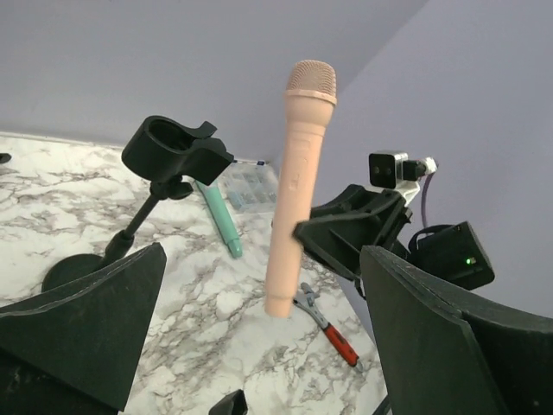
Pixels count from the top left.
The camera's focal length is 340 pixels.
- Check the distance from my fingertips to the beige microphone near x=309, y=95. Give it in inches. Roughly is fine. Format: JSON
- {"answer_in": 7}
